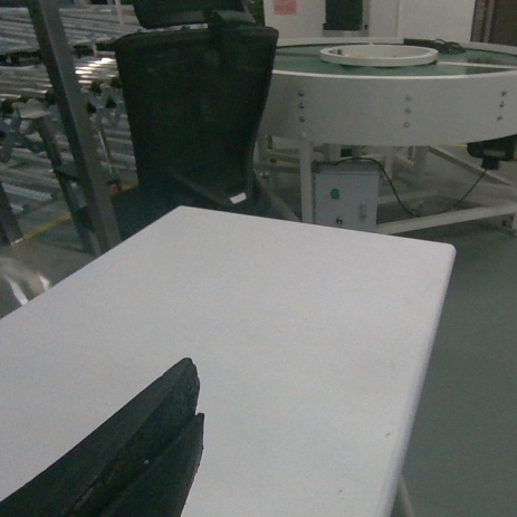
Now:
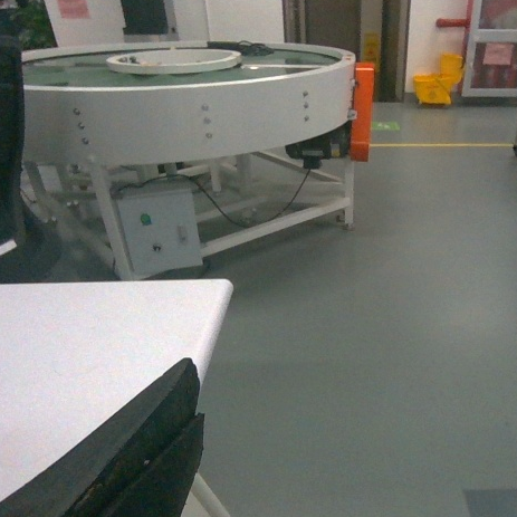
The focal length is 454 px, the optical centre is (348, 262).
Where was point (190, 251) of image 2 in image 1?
[366, 229]
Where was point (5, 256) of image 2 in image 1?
[237, 205]
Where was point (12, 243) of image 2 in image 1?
[243, 196]
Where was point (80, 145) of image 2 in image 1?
[297, 122]
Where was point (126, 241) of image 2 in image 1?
[315, 211]
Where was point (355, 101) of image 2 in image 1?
out of view
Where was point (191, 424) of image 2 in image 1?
on the gripper
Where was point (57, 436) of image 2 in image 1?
[335, 332]
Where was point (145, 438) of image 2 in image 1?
on the gripper
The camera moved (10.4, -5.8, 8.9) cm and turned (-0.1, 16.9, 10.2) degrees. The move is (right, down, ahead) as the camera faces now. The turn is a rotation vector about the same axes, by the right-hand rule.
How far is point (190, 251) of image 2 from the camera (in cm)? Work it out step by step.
Match in image 1: (366, 229)
Lens distortion: small
With the camera's turn undone = (366, 229) rotated by (0.1, -16.9, -10.2) degrees = (224, 237)
Shift in x = 224 - 190 = 34 px
Pixels from centre = 224 - 348 = -124 px
Depth = (focal length * move right - pixels from centre * move ahead) / shift = (454 * 10.4 - (-124) * 8.9) / 34 = (4721.6 - (-1103.6)) / 34 = 5825.2 / 34 = 171.3 cm
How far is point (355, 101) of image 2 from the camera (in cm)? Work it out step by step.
Match in image 1: out of view, so can't triangulate
Estimated depth ~ 202.0 cm
